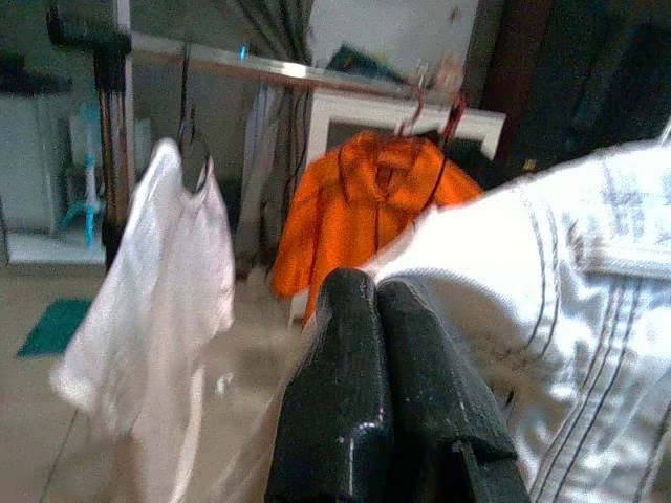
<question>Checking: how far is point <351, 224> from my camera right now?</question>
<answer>Around 83.0 cm.</answer>
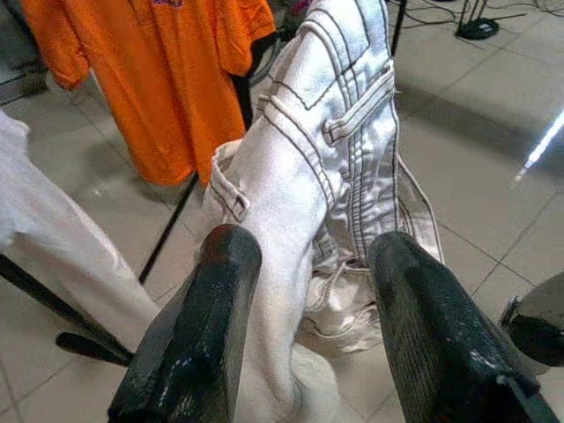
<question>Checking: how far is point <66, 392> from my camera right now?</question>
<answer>Around 82.6 cm.</answer>
